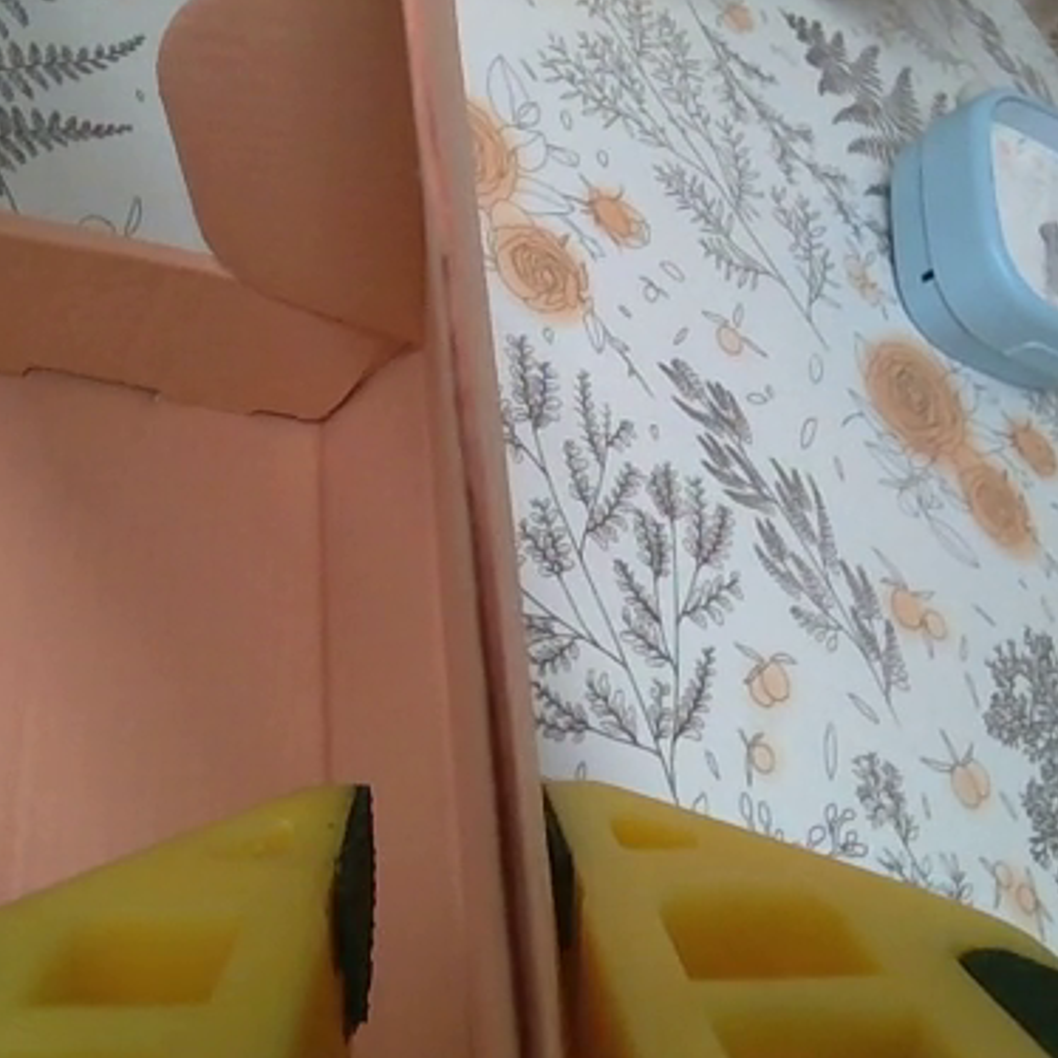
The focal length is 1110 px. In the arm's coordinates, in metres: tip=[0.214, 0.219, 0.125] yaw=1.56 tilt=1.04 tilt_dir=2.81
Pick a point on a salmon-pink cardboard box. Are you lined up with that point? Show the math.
Salmon-pink cardboard box: pixel (38, 640)
Going straight down, the gripper lands at: (118, 935)
Error right in the picture ≈ -0.021 m
Error up in the picture ≈ 0.045 m
Picture right, in the arm's axes = (cos(yaw), sin(yaw)) = (cos(1.56), sin(1.56)) = (0.011, 1.000)
Picture up, in the arm's axes = (-sin(yaw), cos(yaw)) = (-1.000, 0.011)
Move = error right * picture right + error up * picture up = -0.021 * (0.011, 1.000) + 0.045 * (-1.000, 0.011) = (-0.045, -0.021) m
Goal = tip + move = (0.214, 0.219) + (-0.045, -0.021) = (0.169, 0.198) m
Length of the move = sqrt((-0.045)^2 + (-0.021)^2) = 0.050 m
Lined up (within 0.02 m)? 0.050 >= 0.02, so no
